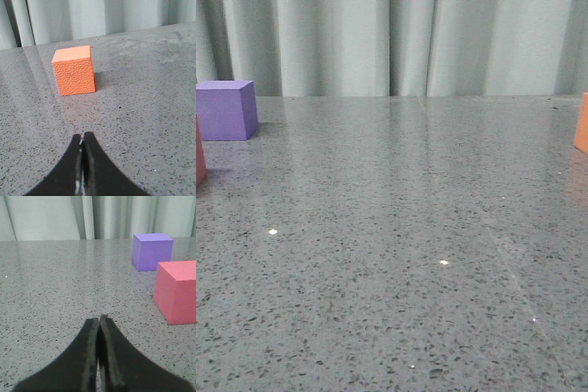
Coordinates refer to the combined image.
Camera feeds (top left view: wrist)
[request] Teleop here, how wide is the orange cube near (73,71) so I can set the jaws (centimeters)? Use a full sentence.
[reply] The orange cube near (73,71) measures 6.0 centimeters across.
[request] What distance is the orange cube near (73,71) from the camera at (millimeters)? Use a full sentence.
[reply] In camera coordinates, the orange cube near (73,71) has a depth of 305 millimeters.
